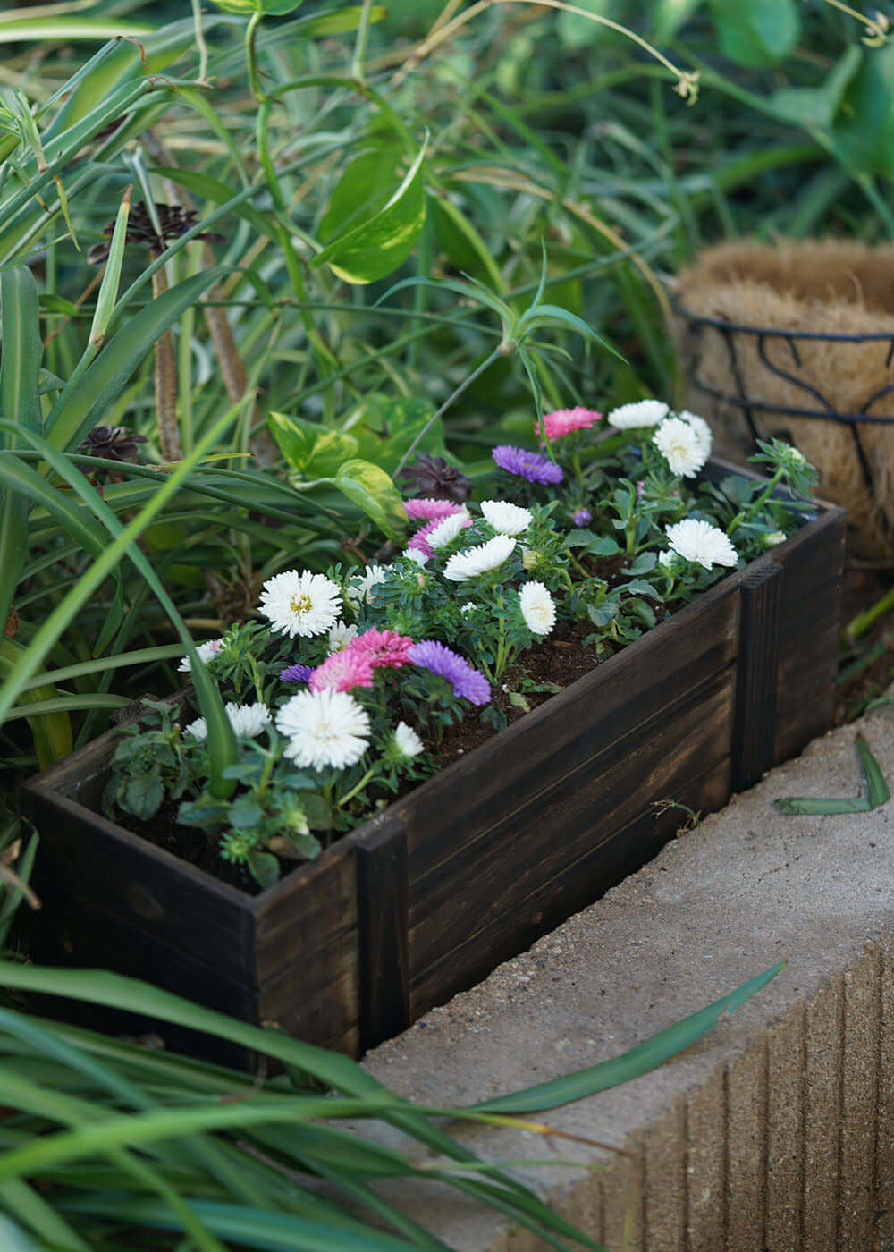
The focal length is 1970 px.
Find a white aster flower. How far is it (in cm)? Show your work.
Position in the image: (324, 729)
Edges: (277, 719), (368, 739)
Apparent span = √((368 - 277)² + (739 - 719)²) = 93 px
Physical span ≈ 5.1 cm
Depth = focal length × physical span / apparent span = 1970 × 5.1 / 93 = 108.0 cm
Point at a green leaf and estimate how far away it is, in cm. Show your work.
Position in the image: (626, 1060)
Edges: (478, 1112), (781, 967)
Apparent span = √((781 - 478)² + (1112 - 967)²) = 336 px
Physical span ≈ 18.1 cm
Depth = focal length × physical span / apparent span = 1970 × 18.1 / 336 = 106.1 cm
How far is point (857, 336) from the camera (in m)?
1.52
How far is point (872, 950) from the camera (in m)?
1.20
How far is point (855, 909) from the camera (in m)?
1.23
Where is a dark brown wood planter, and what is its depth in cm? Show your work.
Position in the image: (463, 825)
Edges: (37, 957), (833, 663)
Apparent span = √((833 - 37)² + (957 - 663)²) = 849 px
Physical span ≈ 49.7 cm
Depth = focal length × physical span / apparent span = 1970 × 49.7 / 849 = 115.3 cm
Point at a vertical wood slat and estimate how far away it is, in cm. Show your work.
Position in the image: (382, 933)
Edges: (382, 1041), (387, 817)
Apparent span = √((387 - 382)² + (1041 - 817)²) = 224 px
Physical span ≈ 12.4 cm
Depth = focal length × physical span / apparent span = 1970 × 12.4 / 224 = 109.1 cm
